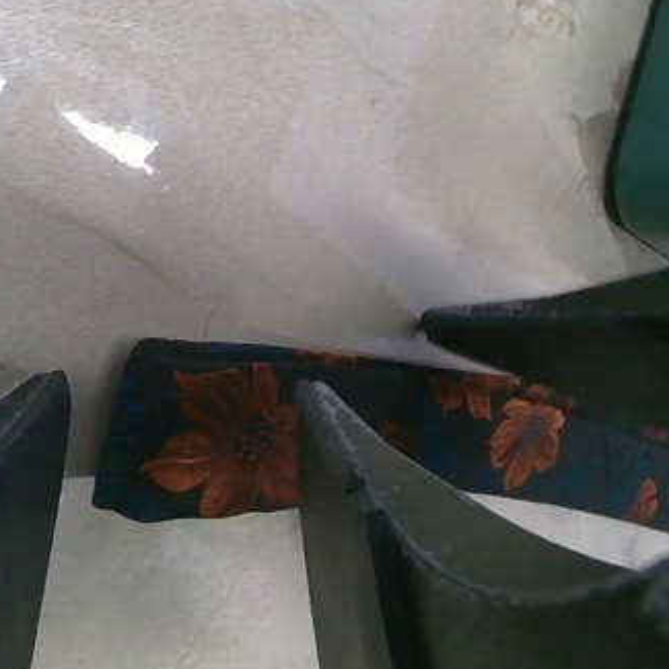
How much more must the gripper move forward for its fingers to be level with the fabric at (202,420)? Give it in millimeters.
6 millimeters
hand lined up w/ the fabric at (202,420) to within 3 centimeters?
Yes
